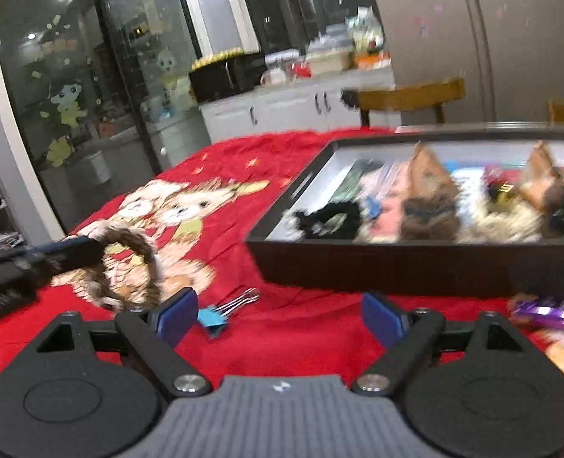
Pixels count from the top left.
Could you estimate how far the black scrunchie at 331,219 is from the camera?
The black scrunchie at 331,219 sits about 0.260 m away.
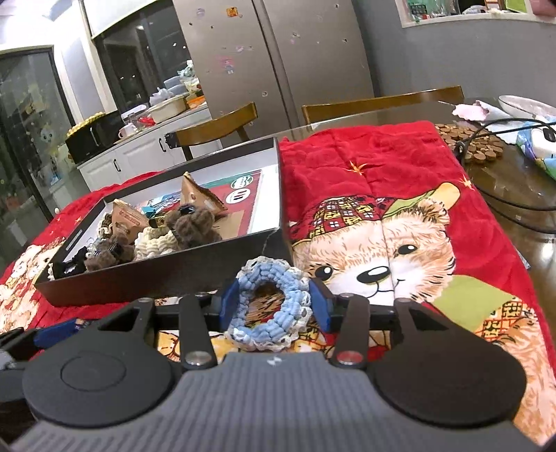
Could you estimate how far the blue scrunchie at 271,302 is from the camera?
The blue scrunchie at 271,302 sits about 0.166 m away.
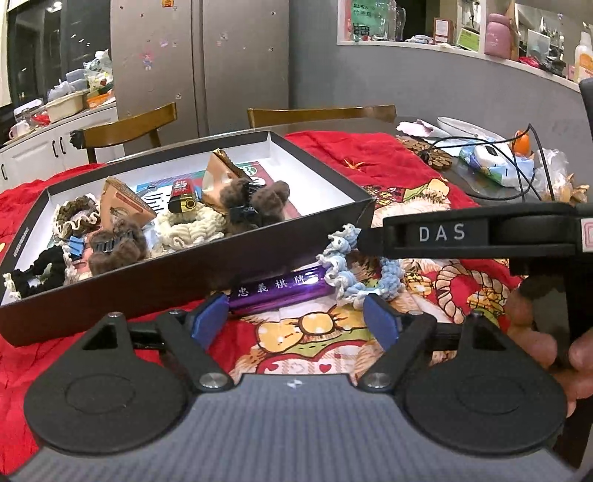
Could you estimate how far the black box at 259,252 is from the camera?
The black box at 259,252 sits about 0.180 m away.
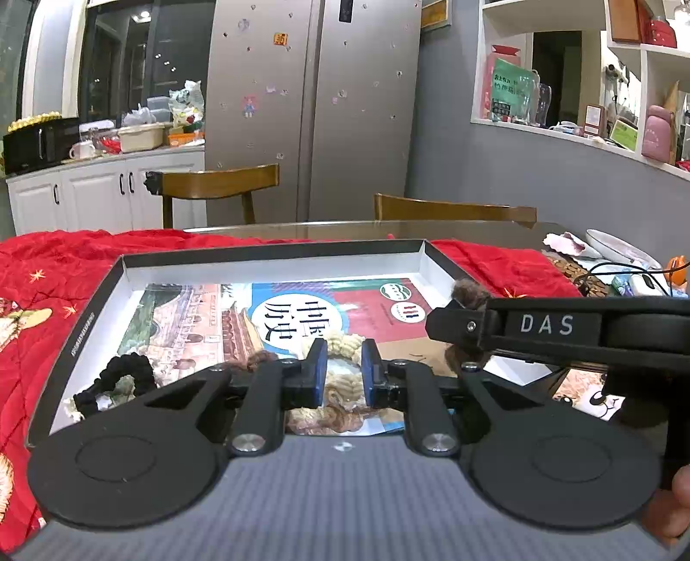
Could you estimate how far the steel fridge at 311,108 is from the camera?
The steel fridge at 311,108 sits about 1.237 m away.
